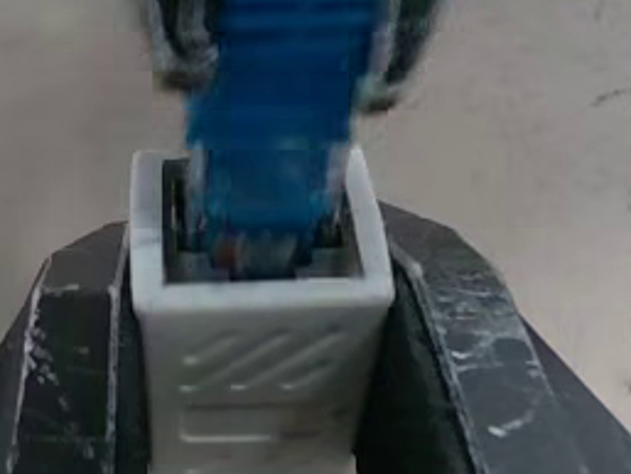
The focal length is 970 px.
Check whether the distance from the camera to the surface at x=293, y=428 exceeds 130mm. -> no
What distance is the surface at x=251, y=114 from the camera at in millimeters? Number only. -> 69
For this image, determine the depth of the surface at x=521, y=89. Answer in millimeters. Number only. -> 129
Distance of the surface at x=477, y=423 from the lens in millimeters? Number only. -> 67
